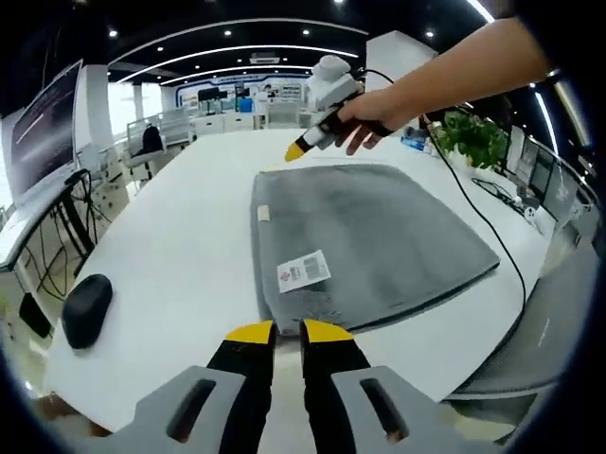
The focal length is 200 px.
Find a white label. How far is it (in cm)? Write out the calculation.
Location: (303, 271)
Edge pixels: (278, 280), (325, 263)
Span in the image = sqrt((325 - 278)^2 + (280 - 263)^2) = 50 px
Real span: about 5.1 cm
Depth = focal length * real span / span in the image = 200 * 5.1 / 50 = 20.4 cm
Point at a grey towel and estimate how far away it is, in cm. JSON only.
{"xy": [379, 236], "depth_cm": 25.3}
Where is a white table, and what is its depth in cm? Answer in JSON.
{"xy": [180, 236], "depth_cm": 24.0}
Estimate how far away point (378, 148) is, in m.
0.73
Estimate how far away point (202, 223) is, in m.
0.27
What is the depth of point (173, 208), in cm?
30.0
